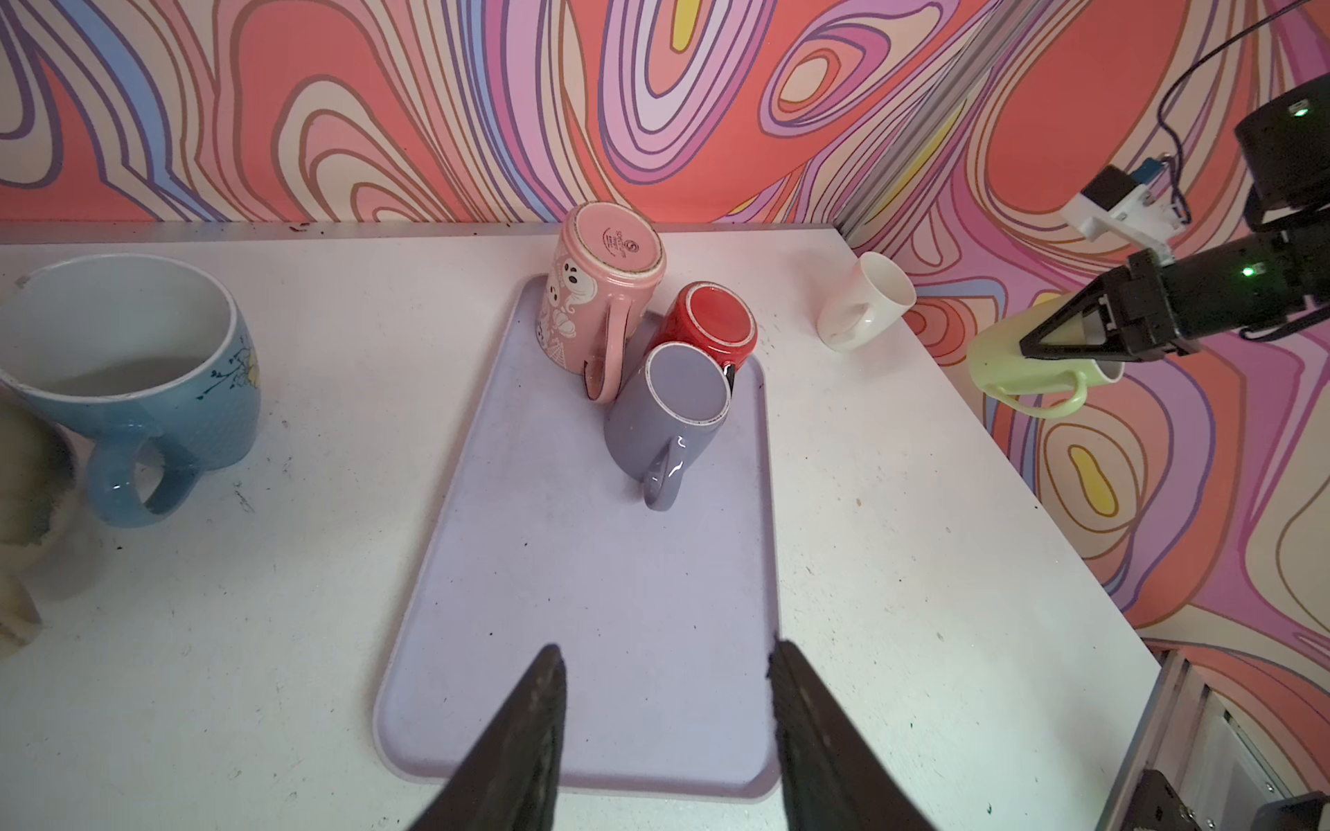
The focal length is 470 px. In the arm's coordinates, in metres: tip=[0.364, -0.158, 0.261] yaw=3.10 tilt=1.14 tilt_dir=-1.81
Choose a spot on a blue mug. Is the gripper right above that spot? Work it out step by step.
Blue mug: pixel (127, 347)
Where the gripper would land: (503, 743)
Gap right in the picture ≈ -0.243 m
Gap up in the picture ≈ 0.167 m
Picture right, in the arm's axes = (cos(yaw), sin(yaw)) = (cos(3.10), sin(3.10)) = (-0.999, 0.042)
Picture up, in the arm's axes = (-sin(yaw), cos(yaw)) = (-0.042, -0.999)
Move = gap right × picture right + gap up × picture up = -0.243 × (-0.999, 0.042) + 0.167 × (-0.042, -0.999) = (0.236, -0.177) m
Target = tip + move = (0.364, -0.158) + (0.236, -0.177) = (0.600, -0.335) m
Length of the move = √(0.236² + (-0.177)²) = 0.295 m
Lined up (within 0.02 m)? 0.295 ≥ 0.02, so no
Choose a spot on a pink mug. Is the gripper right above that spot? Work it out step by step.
Pink mug: pixel (607, 272)
Where the gripper would land: (503, 743)
Gap right in the picture ≈ 0.006 m
Gap up in the picture ≈ 0.262 m
Picture right, in the arm's axes = (cos(yaw), sin(yaw)) = (cos(3.10), sin(3.10)) = (-0.999, 0.042)
Picture up, in the arm's axes = (-sin(yaw), cos(yaw)) = (-0.042, -0.999)
Move = gap right × picture right + gap up × picture up = 0.006 × (-0.999, 0.042) + 0.262 × (-0.042, -0.999) = (-0.017, -0.261) m
Target = tip + move = (0.364, -0.158) + (-0.017, -0.261) = (0.347, -0.419) m
Length of the move = √((-0.017)² + (-0.261)²) = 0.262 m
Lined up (within 0.02 m)? 0.262 ≥ 0.02, so no
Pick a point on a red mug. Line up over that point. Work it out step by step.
Red mug: pixel (708, 318)
Where the gripper would land: (503, 743)
Gap right in the picture ≈ 0.106 m
Gap up in the picture ≈ 0.287 m
Picture right, in the arm's axes = (cos(yaw), sin(yaw)) = (cos(3.10), sin(3.10)) = (-0.999, 0.042)
Picture up, in the arm's axes = (-sin(yaw), cos(yaw)) = (-0.042, -0.999)
Move = gap right × picture right + gap up × picture up = 0.106 × (-0.999, 0.042) + 0.287 × (-0.042, -0.999) = (-0.118, -0.282) m
Target = tip + move = (0.364, -0.158) + (-0.118, -0.282) = (0.246, -0.440) m
Length of the move = √((-0.118)² + (-0.282)²) = 0.306 m
Lined up before the move (within 0.02 m)? 0.306 ≥ 0.02, so no
